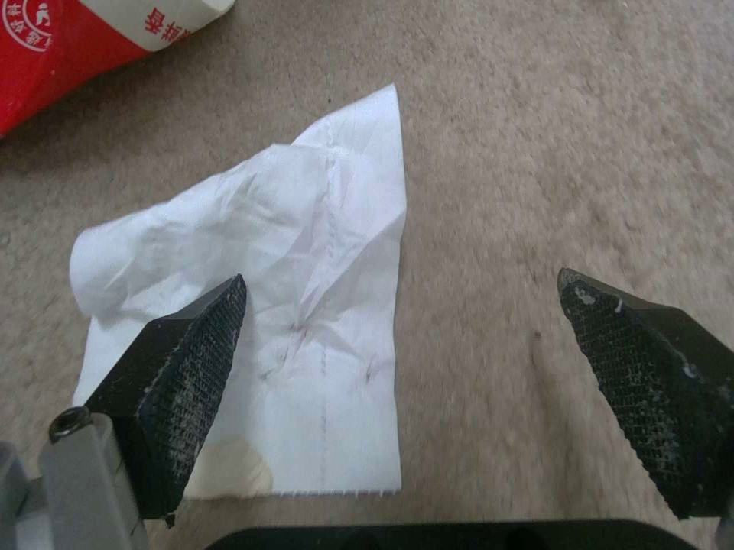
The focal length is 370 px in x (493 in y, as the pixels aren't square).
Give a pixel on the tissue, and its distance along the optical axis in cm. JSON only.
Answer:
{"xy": [305, 305], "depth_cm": 13.5}

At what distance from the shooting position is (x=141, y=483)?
0.07m

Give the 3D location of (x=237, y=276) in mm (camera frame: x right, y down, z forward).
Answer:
(-43, 0, 122)

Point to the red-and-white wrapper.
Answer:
(69,37)

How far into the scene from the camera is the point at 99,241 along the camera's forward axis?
125mm

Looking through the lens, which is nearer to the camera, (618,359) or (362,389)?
(618,359)

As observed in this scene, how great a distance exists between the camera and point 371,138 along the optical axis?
0.16 m

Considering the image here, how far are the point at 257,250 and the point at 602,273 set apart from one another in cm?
14.2

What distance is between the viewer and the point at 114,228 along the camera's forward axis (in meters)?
0.13

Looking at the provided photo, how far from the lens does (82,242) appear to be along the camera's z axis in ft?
0.41

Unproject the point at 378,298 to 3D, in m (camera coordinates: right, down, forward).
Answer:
(0.004, 0.007, 0.141)

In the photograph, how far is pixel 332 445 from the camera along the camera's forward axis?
0.414ft

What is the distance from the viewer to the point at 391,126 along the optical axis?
159 millimetres

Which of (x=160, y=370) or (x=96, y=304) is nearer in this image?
(x=160, y=370)

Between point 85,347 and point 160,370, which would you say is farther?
point 85,347

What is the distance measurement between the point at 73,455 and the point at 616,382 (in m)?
0.12

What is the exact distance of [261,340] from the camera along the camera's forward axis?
133mm

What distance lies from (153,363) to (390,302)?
8.3cm
